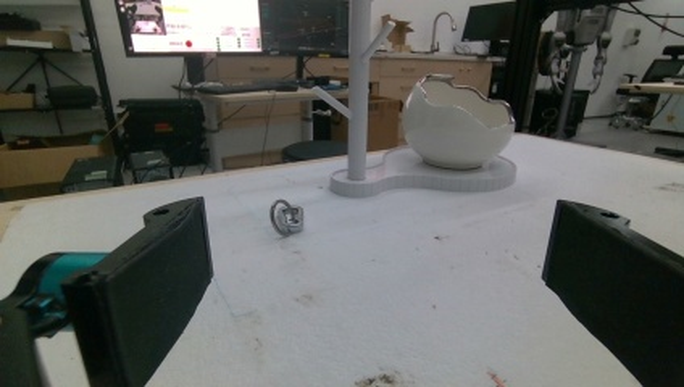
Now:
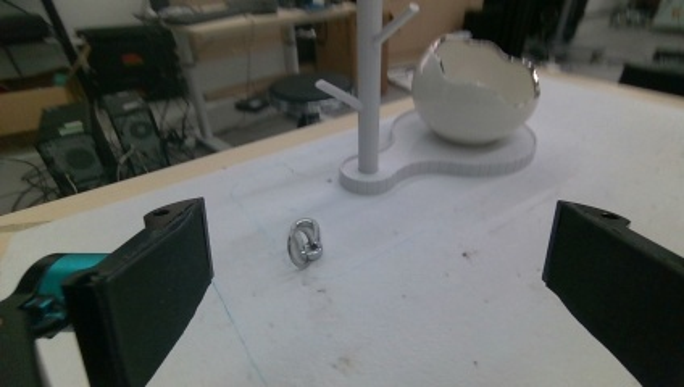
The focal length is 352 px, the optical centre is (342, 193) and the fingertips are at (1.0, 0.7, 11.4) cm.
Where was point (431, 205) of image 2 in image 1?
[411, 206]
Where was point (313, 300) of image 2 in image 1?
[287, 258]
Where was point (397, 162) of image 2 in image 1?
[384, 174]
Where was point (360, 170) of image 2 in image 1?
[349, 177]
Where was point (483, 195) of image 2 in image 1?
[461, 203]
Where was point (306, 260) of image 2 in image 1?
[287, 230]
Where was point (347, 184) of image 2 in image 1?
[336, 188]
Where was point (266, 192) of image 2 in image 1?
[261, 191]
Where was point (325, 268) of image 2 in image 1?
[303, 239]
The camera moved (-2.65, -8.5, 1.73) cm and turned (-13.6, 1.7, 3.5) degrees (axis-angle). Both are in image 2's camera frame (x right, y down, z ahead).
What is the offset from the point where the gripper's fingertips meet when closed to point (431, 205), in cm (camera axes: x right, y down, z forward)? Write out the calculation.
Same point in image 1: (411, 206)
Lens distortion: small
With the camera's turn undone = (411, 206) rotated by (13.6, -1.7, -3.5) degrees = (400, 118)
Shift in y = 118 - 205 = -87 px
Pixels from centre = 118 - 193 = -75 px
Depth = (focal length * move down - pixels from centre * move ahead) / shift = (352 * (-8.5) - (-75) * 1.73) / (-87) = (-2992 - (-129.75)) / (-87) = -2862.25 / (-87) = 32.9 cm
Right of the camera = (x - centre x) * depth / focal length = (431 - 342) * 32.9 / 352 = 8.3 cm
Down from the camera = (y - centre y) * depth / focal length = (205 - 193) * 32.9 / 352 = 1.1 cm
Offset = (right, down, depth) - fingertips = (8.3, 1.1, 32.9) - (1.0, 0.7, 11.4) = (7.3, 0.4, 21.5) cm
Would closing now pinch that exact spot? no
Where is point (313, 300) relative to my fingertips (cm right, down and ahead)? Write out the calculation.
Same point in image 1: (287, 258)
Lens distortion: small
With the camera's turn undone = (287, 258) rotated by (13.6, -1.7, -3.5) degrees = (279, 177)
Shift in y = 177 - 300 = -123 px
Pixels from centre = 177 - 193 = -16 px
Depth = (focal length * move down - pixels from centre * move ahead) / shift = (352 * (-8.5) - (-16) * 1.73) / (-123) = (-2992 - (-27.68)) / (-123) = -2964.32 / (-123) = 24.1 cm
Right of the camera = (x - centre x) * depth / focal length = (313 - 342) * 24.1 / 352 = -2.0 cm
Down from the camera = (y - centre y) * depth / focal length = (300 - 193) * 24.1 / 352 = 7.3 cm
Offset = (right, down, depth) - fingertips = (-2.0, 7.3, 24.1) - (1.0, 0.7, 11.4) = (-3.0, 6.6, 12.7) cm
Would closing now pinch that exact spot? no
